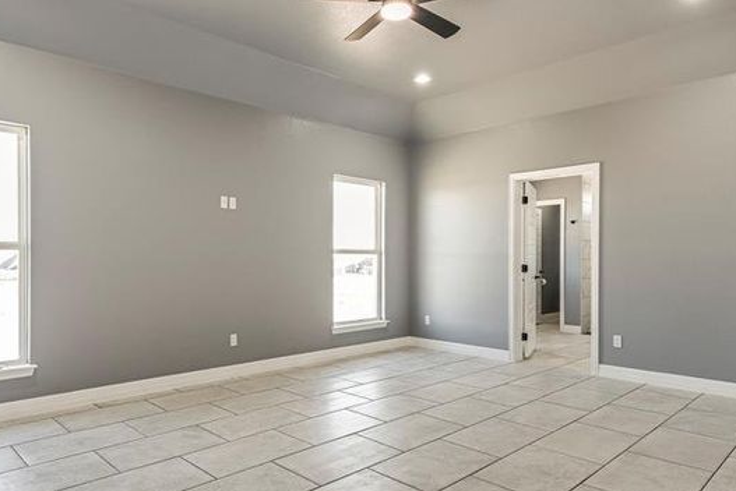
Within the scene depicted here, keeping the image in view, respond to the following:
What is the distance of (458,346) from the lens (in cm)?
658

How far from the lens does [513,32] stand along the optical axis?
4452mm

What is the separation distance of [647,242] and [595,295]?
0.69m

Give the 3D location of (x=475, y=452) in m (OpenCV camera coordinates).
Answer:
(0.66, 1.29, 3.17)

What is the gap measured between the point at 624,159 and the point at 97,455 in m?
5.17

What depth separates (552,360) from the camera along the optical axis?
20.4 ft

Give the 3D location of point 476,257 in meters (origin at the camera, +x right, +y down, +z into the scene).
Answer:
(1.32, 0.17, 6.47)

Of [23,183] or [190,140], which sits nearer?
[23,183]

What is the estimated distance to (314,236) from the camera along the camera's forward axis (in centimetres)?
596

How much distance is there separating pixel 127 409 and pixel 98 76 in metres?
2.73

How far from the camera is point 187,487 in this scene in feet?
8.56

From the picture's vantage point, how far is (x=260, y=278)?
5.44 metres

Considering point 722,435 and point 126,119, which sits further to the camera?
point 126,119

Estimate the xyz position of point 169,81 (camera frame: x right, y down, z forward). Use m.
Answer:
(-1.78, -1.44, 4.70)

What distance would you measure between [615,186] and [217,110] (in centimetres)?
399

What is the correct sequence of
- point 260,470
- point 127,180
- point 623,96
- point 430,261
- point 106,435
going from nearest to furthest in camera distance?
point 260,470, point 106,435, point 127,180, point 623,96, point 430,261

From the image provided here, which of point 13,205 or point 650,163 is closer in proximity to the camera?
point 13,205

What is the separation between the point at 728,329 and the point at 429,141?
12.9 feet

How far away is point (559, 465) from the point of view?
2.99 m

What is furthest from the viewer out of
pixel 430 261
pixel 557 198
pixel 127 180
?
pixel 557 198

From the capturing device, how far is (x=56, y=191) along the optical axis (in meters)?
4.06

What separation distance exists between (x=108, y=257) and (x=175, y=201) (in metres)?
0.80

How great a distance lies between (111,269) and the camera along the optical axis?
433 centimetres
